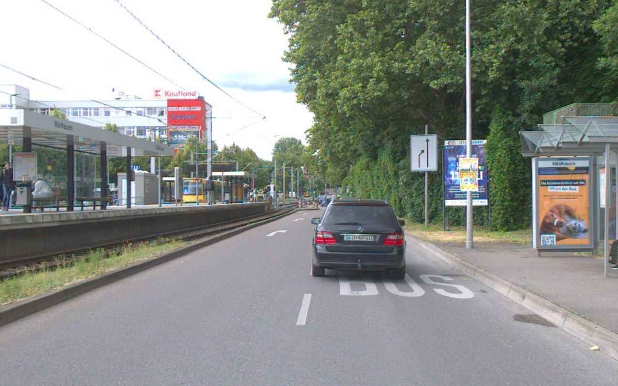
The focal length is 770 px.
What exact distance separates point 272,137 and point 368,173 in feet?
46.0

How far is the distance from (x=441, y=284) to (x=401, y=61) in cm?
2182

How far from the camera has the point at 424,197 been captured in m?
38.9

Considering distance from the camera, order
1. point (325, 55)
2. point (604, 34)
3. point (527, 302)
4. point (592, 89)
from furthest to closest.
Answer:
point (325, 55) → point (592, 89) → point (604, 34) → point (527, 302)

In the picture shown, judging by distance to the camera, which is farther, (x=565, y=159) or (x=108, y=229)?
(x=108, y=229)

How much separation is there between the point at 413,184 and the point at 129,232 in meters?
15.4

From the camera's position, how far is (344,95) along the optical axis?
33763mm

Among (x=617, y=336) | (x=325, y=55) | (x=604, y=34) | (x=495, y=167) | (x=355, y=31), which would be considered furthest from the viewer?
(x=325, y=55)

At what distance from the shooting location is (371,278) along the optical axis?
14728 millimetres

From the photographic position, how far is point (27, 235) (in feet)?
70.8

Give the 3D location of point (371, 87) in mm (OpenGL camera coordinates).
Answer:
(2645, 4245, -32541)

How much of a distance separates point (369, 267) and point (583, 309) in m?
4.64

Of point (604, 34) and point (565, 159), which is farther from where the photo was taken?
point (604, 34)

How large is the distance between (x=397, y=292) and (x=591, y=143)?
16.0 feet

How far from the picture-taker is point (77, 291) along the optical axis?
37.8ft

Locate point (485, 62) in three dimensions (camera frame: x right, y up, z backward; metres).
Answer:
(7.22, 5.10, -31.52)

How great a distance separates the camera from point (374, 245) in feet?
44.6

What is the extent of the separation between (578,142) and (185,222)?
1137 inches

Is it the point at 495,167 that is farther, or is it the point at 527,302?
the point at 495,167

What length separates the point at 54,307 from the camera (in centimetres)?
1042

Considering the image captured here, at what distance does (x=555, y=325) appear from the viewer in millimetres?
9648

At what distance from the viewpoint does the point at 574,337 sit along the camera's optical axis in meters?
8.77

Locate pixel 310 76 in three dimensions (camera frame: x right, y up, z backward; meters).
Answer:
(0.07, 5.72, -39.79)
